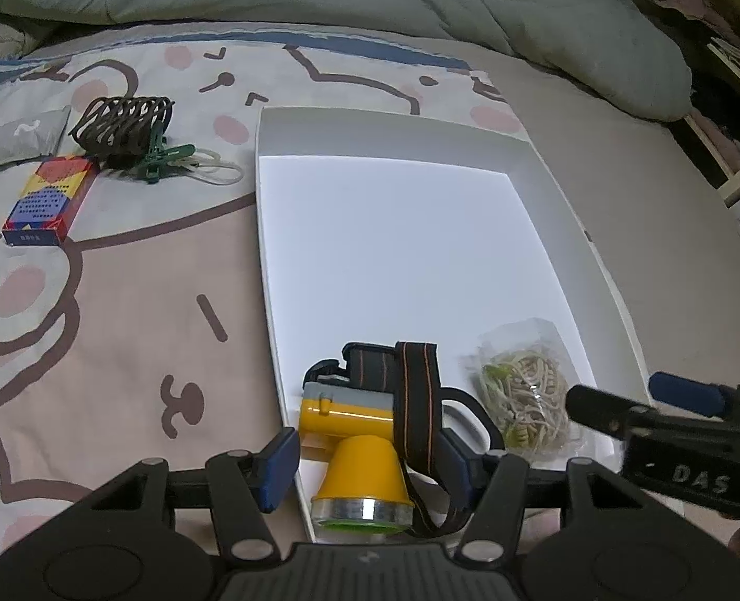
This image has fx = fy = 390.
Report the point-to-point distance between the surface at (440, 241) and the surface at (662, 214).
about 531 millimetres
What is the distance between the camera and the surface at (136, 161)?
about 266 millimetres
is the surface at (169, 394) further away than 300 millimetres from cam
nope
